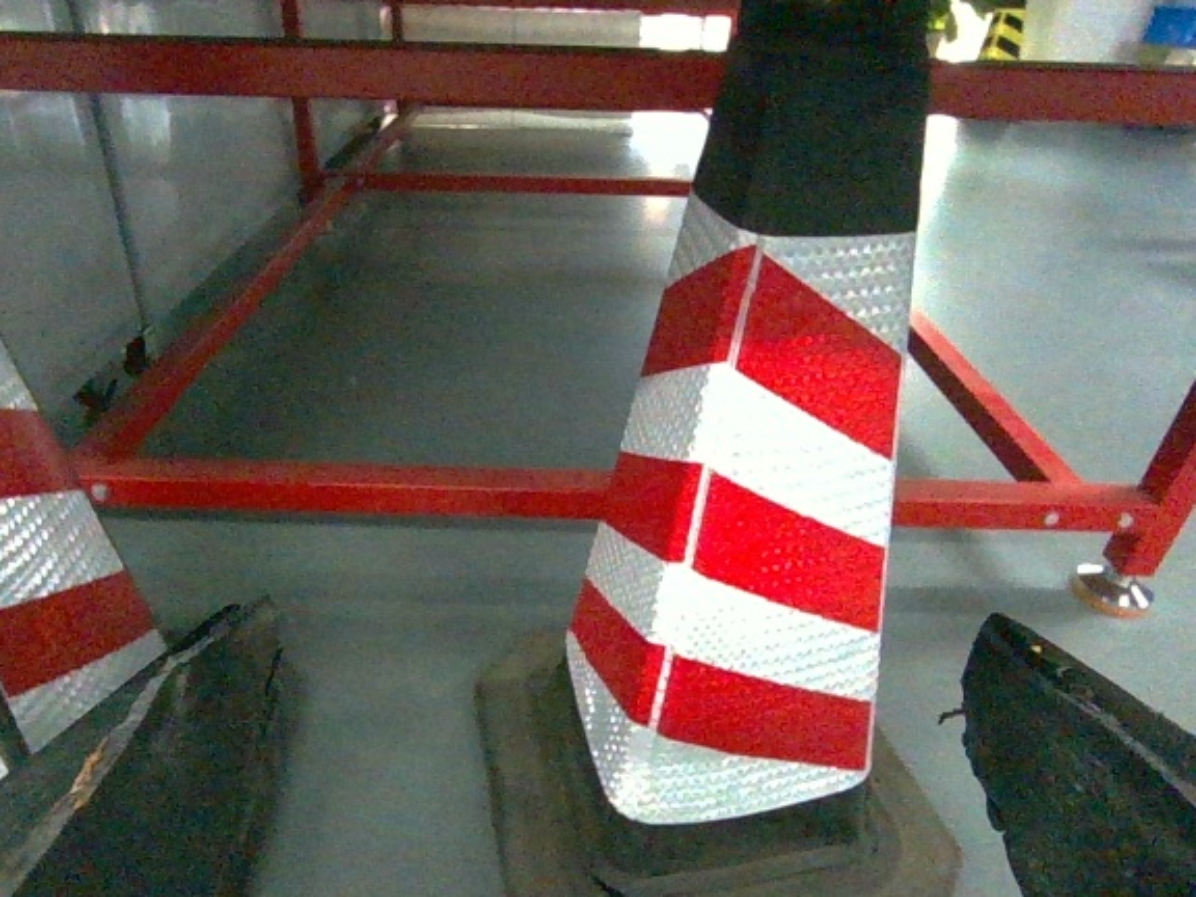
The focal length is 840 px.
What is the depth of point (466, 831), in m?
0.695
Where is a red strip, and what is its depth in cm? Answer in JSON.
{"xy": [806, 351], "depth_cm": 46.4}
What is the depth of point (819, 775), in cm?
60.2
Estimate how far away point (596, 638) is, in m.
0.652
